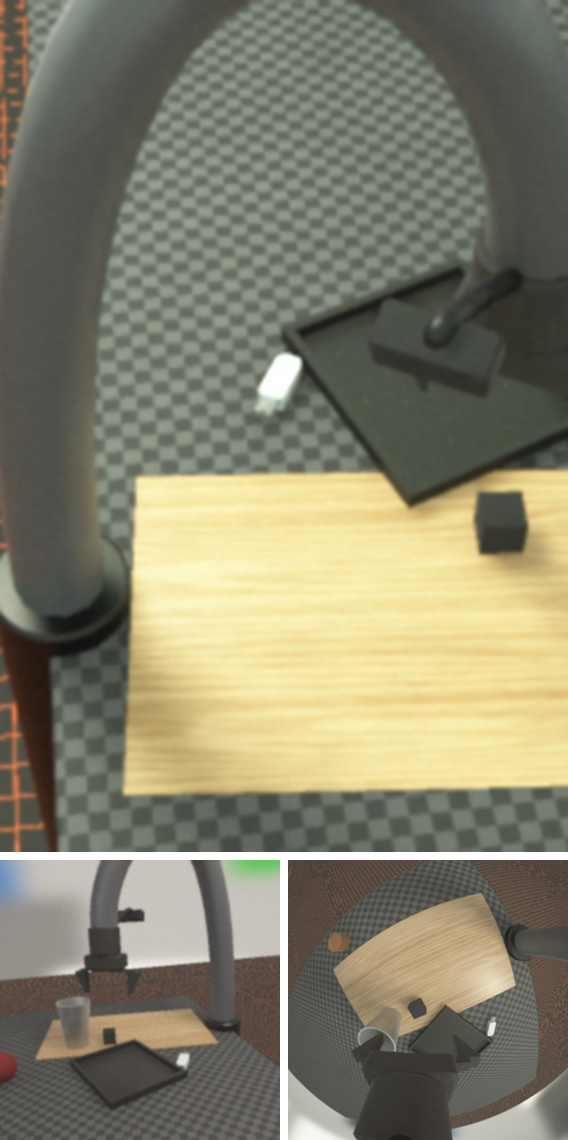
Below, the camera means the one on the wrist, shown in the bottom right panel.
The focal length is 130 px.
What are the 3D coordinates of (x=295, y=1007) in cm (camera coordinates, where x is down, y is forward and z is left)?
(3.0, 30.3, 51.9)

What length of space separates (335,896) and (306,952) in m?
0.691

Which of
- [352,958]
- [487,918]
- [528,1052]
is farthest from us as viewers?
[528,1052]

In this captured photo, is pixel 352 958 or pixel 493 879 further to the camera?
pixel 493 879

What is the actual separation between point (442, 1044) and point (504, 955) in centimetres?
27.4

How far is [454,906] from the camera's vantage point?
0.693 feet

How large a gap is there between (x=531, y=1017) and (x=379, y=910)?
49.8cm

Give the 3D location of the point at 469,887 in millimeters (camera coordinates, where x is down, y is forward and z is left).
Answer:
(-251, 193, -90)

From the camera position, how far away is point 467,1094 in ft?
1.406

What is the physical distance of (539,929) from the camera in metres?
0.136

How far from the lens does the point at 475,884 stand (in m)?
0.188

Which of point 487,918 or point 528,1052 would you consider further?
point 528,1052

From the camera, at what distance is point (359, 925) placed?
226mm

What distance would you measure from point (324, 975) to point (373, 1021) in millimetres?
226

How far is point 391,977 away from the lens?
266 millimetres

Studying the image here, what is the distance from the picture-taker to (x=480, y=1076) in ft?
1.253

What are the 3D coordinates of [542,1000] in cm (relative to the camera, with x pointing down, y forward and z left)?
(0.6, 105.6, -133.2)

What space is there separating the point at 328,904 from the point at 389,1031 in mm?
1514

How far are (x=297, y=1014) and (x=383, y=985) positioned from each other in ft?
1.451

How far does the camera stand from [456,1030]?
305 millimetres

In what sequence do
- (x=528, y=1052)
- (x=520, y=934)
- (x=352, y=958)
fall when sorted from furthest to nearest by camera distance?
(x=528, y=1052)
(x=352, y=958)
(x=520, y=934)

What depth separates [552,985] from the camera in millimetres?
986
